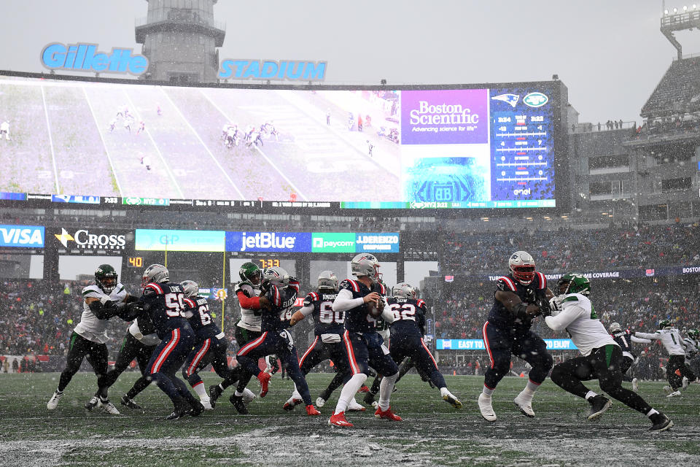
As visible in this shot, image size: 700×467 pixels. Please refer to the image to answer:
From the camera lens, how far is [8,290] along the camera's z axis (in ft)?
132

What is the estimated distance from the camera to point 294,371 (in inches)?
384

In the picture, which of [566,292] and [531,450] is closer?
[531,450]

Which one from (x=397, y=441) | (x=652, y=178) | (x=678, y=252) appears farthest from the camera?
(x=652, y=178)

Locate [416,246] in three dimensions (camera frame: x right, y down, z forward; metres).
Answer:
(3.86, 0.74, 42.09)

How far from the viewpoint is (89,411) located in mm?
10836

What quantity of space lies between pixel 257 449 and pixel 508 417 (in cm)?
449

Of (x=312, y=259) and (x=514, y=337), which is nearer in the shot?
(x=514, y=337)

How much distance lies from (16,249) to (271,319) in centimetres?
3435

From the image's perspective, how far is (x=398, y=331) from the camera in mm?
11406

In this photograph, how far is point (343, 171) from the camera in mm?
41406

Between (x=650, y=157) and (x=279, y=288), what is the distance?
4777 cm

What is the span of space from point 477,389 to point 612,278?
2464 cm

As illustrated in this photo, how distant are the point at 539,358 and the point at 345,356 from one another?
370 centimetres

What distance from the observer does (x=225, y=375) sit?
11.6 m

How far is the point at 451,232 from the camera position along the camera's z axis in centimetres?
4450

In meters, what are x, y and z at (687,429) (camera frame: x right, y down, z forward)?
(3.73, 2.16, 8.02)

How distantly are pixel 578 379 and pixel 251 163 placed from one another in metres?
34.4

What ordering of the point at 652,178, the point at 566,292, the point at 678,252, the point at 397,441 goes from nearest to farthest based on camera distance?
1. the point at 397,441
2. the point at 566,292
3. the point at 678,252
4. the point at 652,178

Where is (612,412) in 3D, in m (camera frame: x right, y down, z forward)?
(3.78, 2.57, 10.45)

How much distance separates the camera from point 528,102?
137 ft

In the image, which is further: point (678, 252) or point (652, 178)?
point (652, 178)

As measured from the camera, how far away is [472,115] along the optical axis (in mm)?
41719
